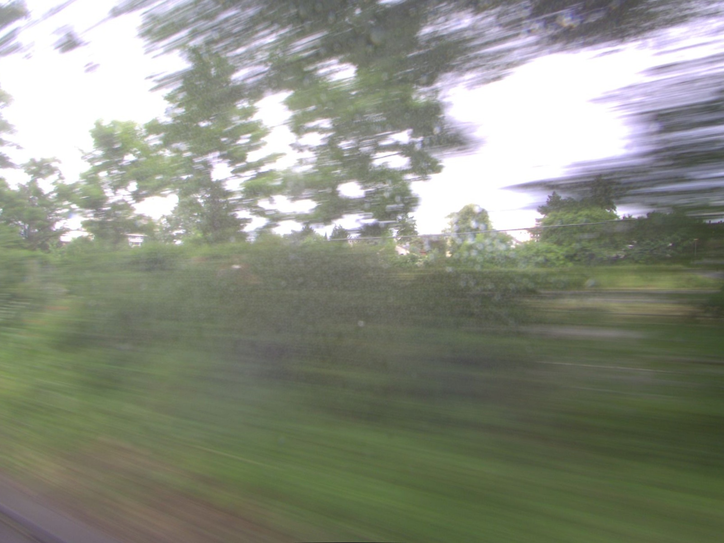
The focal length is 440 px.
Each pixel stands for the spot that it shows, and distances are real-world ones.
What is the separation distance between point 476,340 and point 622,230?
1130 millimetres

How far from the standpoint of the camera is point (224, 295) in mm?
3678

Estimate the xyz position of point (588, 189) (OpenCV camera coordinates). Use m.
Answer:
(1.23, -0.43, 2.47)

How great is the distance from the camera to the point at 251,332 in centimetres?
351

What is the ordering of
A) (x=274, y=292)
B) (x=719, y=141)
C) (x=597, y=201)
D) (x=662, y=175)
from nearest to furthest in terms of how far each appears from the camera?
(x=597, y=201), (x=719, y=141), (x=662, y=175), (x=274, y=292)

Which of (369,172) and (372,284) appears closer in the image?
(369,172)

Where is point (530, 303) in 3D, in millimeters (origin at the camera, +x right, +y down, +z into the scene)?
(1345, 249, 3613)

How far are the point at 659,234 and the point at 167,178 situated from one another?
1819 cm

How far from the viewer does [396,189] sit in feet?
9.74

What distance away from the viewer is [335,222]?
18681mm

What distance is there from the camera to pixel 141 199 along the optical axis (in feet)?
75.2

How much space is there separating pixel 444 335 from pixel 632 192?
1.42 metres

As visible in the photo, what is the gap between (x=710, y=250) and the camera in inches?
101

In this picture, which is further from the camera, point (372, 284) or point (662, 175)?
point (372, 284)

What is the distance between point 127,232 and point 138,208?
11.6 feet

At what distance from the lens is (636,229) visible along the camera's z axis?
7.89 feet

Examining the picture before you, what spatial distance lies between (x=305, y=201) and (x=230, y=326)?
11.9 metres

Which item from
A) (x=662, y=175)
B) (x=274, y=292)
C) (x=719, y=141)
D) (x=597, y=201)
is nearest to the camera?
(x=597, y=201)

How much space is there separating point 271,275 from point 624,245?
2733mm

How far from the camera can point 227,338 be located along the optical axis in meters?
3.38

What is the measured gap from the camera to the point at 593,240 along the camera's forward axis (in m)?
2.43

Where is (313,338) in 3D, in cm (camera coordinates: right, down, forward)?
(-33, 43, 295)
